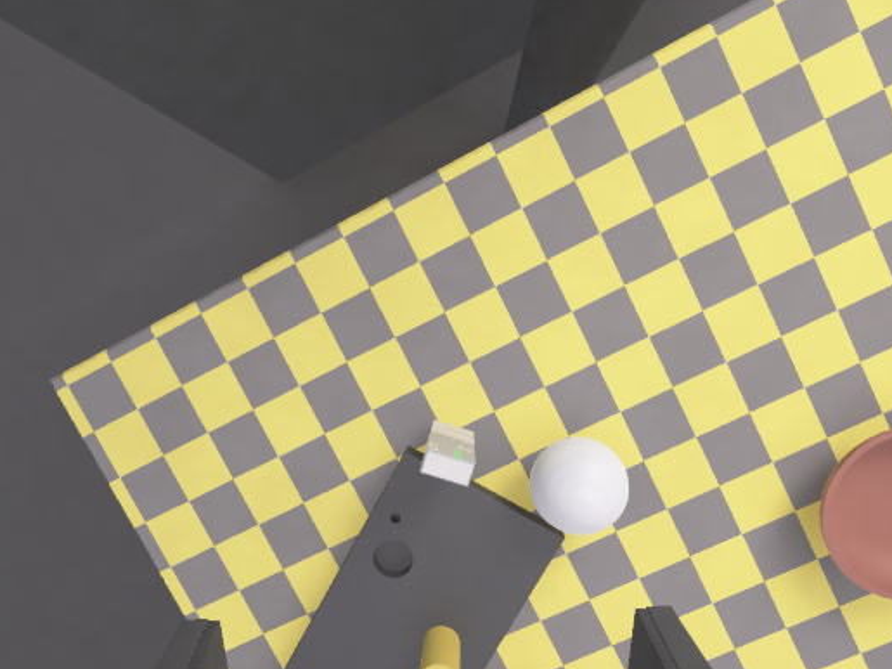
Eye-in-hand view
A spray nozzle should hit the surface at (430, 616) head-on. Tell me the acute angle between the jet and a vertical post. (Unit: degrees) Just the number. 0
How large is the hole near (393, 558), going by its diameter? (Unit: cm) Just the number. 1.9
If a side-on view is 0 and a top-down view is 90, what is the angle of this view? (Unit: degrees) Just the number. 85
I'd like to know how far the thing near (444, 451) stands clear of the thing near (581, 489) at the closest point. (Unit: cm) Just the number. 2.8
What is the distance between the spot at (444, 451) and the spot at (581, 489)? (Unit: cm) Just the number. 5.9
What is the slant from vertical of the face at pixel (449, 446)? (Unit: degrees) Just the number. 0
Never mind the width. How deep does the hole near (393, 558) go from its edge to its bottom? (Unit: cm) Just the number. 0.7
